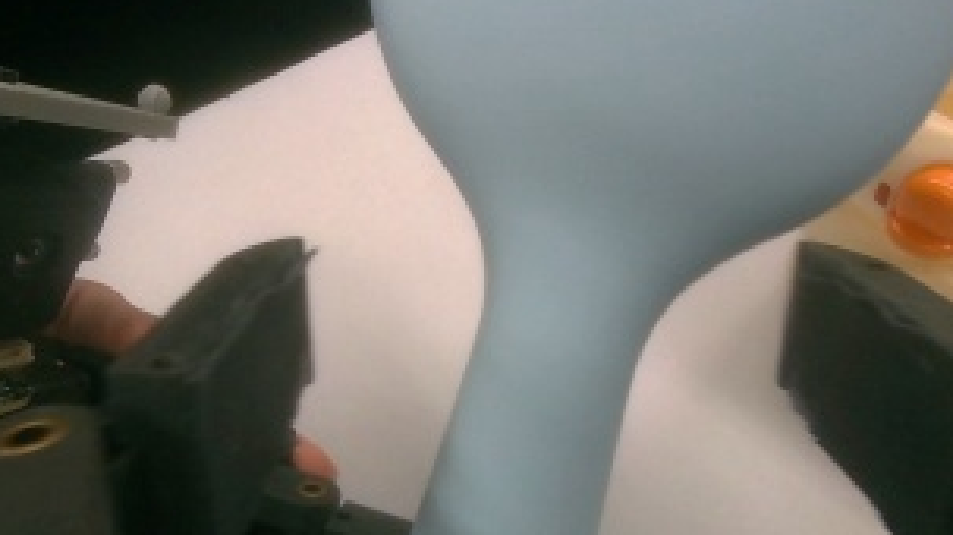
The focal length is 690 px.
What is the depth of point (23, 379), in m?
0.12
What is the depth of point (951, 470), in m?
0.07
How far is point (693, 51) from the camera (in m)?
0.07
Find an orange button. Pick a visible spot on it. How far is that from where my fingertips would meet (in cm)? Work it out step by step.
Where the fingertips would meet: pixel (537, 272), depth ≈ 11.2 cm
Orange button: pixel (932, 206), depth ≈ 15.3 cm
Forward = object depth - fingertip depth = 15.3 - 11.2 = 4.1 cm
Right of the fingertips ≈ 9.2 cm
Down from the fingertips ≈ -1.2 cm
Straight-line distance = √(forward² + right² + down²) = √(4.1² + 9.2² + (-1.2)²) = 10.1 cm
